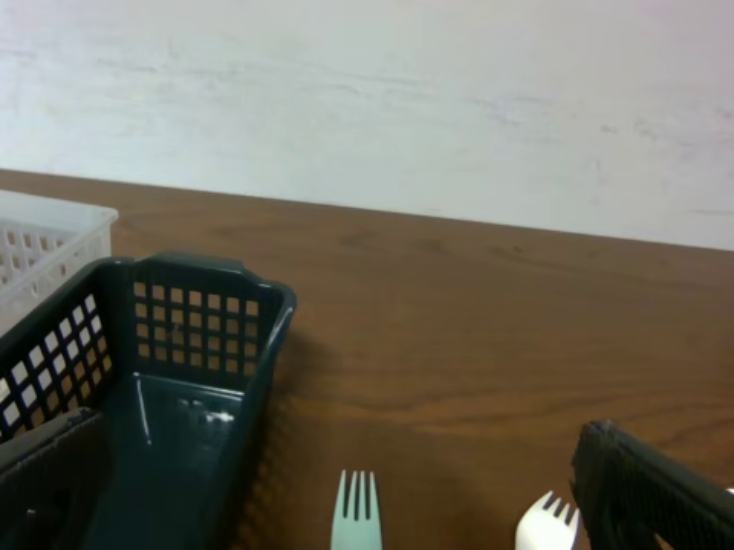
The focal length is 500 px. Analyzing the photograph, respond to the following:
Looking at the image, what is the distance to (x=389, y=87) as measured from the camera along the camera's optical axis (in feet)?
1.789

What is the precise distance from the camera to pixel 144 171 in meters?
0.593

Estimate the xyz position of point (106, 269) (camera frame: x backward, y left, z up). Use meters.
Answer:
(-0.293, 0.159, 0.003)

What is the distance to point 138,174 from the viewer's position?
59.5 cm

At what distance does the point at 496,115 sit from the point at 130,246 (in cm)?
41.4

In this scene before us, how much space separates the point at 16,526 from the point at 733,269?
720 mm

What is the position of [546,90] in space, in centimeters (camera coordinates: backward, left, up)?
(-54.9, -19.5, 20.1)

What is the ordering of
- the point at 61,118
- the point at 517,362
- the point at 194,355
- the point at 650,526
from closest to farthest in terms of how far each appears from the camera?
the point at 650,526 < the point at 194,355 < the point at 517,362 < the point at 61,118

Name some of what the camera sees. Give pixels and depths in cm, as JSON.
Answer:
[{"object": "dark basket", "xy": [176, 399], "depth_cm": 31.5}]

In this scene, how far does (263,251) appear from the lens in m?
0.500

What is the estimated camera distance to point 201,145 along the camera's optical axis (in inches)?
22.70

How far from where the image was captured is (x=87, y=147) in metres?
0.577

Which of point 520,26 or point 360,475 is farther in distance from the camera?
point 520,26

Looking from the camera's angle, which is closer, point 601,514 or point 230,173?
point 601,514

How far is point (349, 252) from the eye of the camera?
1.707 ft

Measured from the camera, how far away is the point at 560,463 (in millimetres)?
316

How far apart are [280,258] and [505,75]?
1.022 feet

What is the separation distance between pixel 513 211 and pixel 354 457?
420mm
